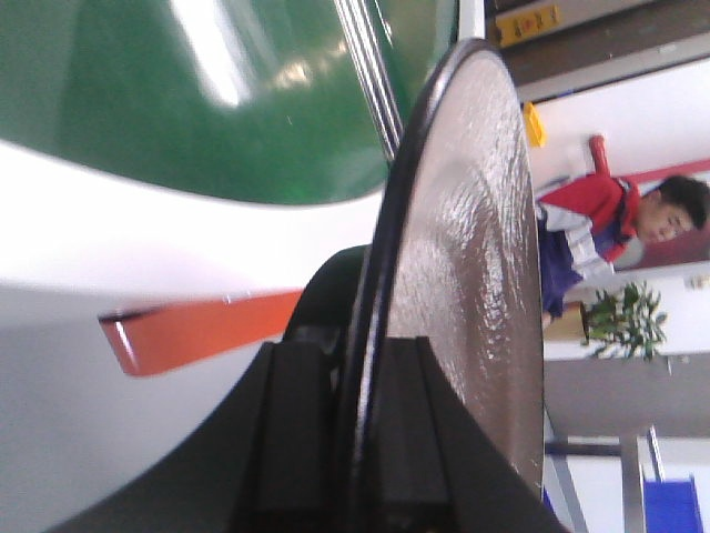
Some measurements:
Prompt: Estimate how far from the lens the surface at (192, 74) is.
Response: ~0.387 m.

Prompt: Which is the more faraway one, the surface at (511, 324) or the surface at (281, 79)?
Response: The surface at (281, 79).

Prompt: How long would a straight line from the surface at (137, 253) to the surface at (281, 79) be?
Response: ~0.293 m.

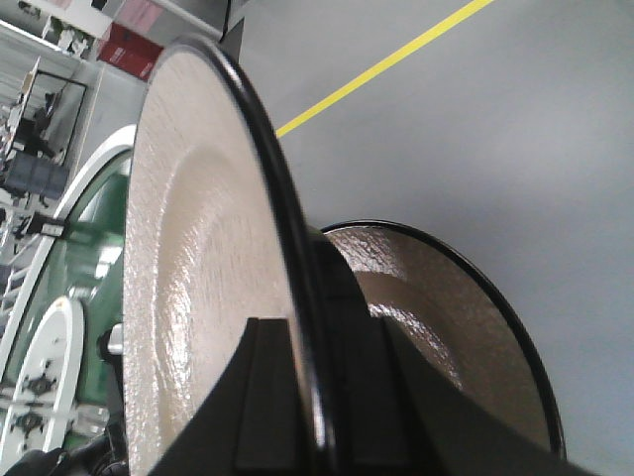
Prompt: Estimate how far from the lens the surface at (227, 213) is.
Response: ~0.184 m.

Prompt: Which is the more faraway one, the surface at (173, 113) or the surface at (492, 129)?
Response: The surface at (492, 129).

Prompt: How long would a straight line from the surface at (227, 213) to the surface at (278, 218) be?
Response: ~0.086 m.

